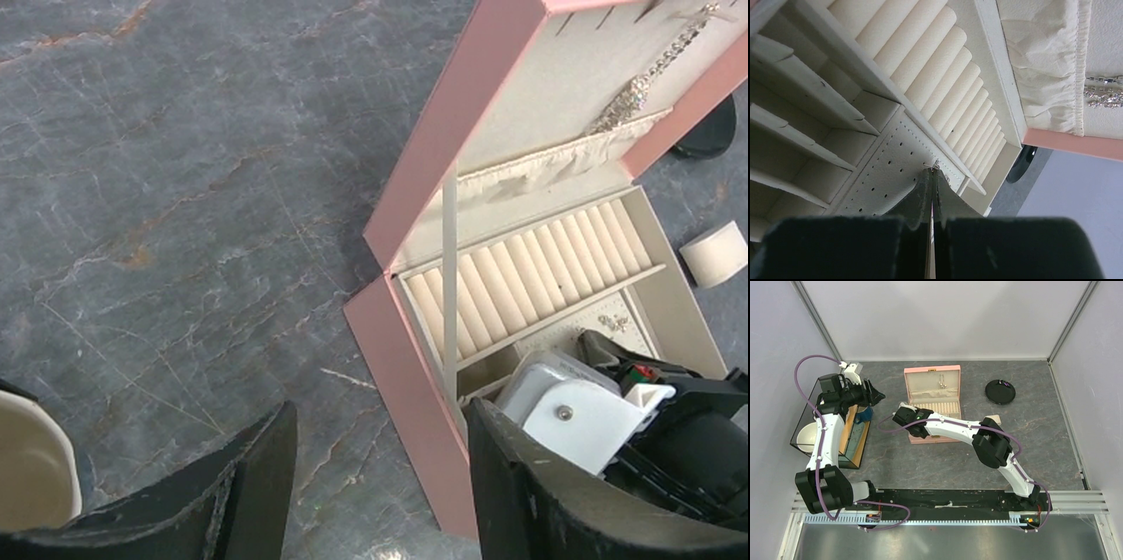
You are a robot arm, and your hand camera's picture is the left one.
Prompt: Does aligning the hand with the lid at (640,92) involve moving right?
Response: Yes.

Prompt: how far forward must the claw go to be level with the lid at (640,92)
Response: 21.8 centimeters or so.

